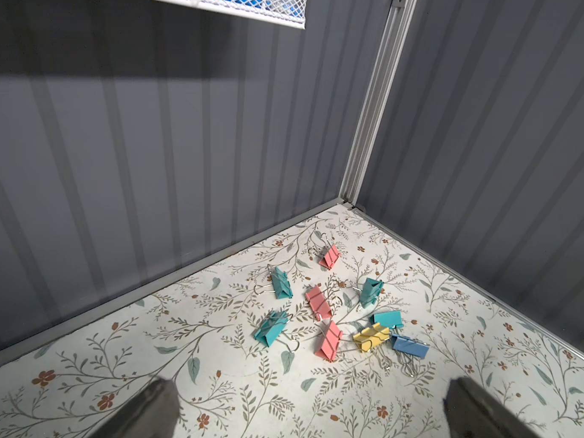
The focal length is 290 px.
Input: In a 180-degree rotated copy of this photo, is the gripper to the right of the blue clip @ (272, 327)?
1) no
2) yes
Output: 1
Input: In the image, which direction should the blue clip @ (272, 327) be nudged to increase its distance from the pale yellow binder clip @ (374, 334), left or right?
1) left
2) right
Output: 1
